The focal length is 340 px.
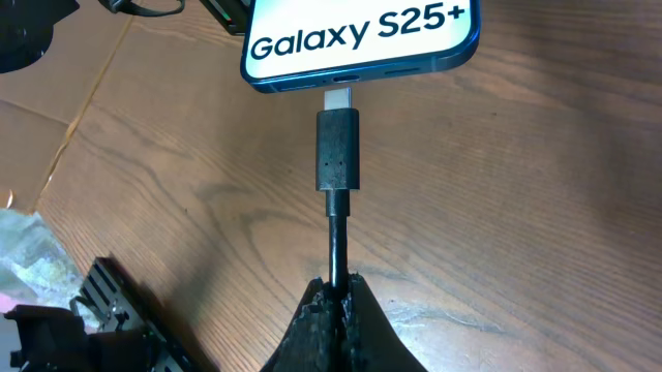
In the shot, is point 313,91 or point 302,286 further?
point 313,91

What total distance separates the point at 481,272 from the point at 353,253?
4.50 inches

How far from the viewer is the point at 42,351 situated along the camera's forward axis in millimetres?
293

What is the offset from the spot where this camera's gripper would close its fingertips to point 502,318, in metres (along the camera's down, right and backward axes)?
(0.066, 0.131, -0.155)

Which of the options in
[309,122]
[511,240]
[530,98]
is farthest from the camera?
[309,122]

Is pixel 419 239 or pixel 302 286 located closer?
pixel 419 239

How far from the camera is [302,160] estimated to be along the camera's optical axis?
38.7cm

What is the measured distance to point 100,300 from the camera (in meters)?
0.474

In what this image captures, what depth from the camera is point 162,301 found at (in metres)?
0.445

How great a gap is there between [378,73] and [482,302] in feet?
0.760

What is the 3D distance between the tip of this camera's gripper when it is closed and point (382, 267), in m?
0.222

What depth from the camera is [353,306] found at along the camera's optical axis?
0.077m

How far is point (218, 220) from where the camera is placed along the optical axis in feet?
1.411

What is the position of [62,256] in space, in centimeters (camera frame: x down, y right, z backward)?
(17.0, -62.5, -78.2)

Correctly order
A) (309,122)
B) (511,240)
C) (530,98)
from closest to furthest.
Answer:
(511,240) → (530,98) → (309,122)

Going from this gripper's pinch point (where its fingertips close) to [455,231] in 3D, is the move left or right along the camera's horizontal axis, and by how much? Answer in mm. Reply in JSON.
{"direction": "right", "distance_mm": 108}

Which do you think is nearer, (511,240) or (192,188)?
(511,240)

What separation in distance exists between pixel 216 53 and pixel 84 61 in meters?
0.391

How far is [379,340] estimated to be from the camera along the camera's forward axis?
6.4 centimetres

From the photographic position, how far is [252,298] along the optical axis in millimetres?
371

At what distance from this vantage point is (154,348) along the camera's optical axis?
390 mm

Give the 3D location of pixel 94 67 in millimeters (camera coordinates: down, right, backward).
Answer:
(-257, -511, -729)

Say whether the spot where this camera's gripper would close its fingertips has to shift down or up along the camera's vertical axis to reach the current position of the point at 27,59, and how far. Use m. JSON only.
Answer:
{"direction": "up", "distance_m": 0.100}

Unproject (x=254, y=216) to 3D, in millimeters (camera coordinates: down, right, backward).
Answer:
(38, -87, -401)

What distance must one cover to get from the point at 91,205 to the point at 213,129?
12.41 inches

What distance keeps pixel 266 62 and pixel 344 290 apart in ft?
0.236

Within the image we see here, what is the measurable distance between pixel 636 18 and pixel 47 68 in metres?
0.920
